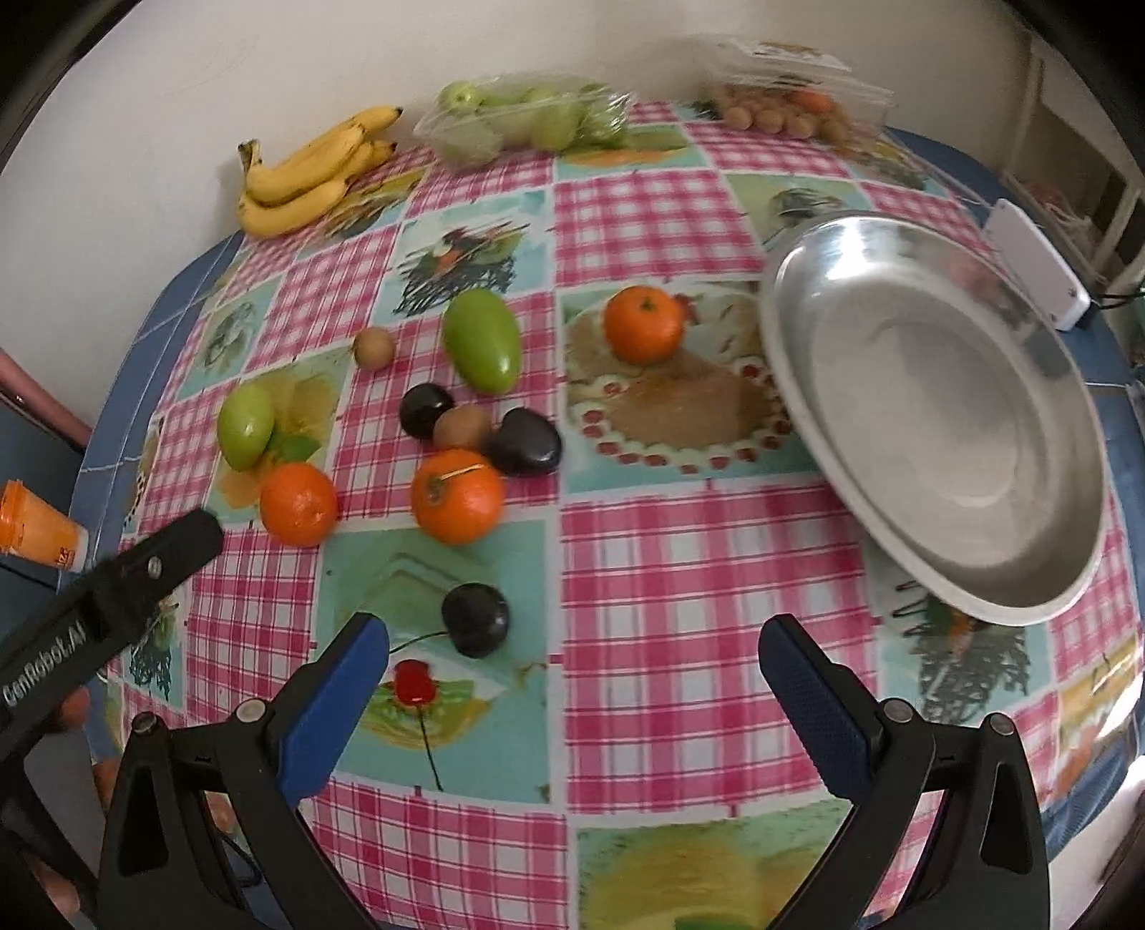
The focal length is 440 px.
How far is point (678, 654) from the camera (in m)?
0.14
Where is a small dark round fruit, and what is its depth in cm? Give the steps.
Location: (419, 411)
Edges: (406, 432), (439, 386)
Span in pixels = √((439 − 406)² + (432 − 386)²) = 57 px
Physical span ≈ 2.5 cm
Distance from the camera = focal length × physical span / span in pixels = 440 × 2.5 / 57 = 19.3 cm
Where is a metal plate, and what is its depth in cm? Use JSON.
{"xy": [944, 411], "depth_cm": 15.7}
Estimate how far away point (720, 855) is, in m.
0.11
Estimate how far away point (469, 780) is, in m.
0.14
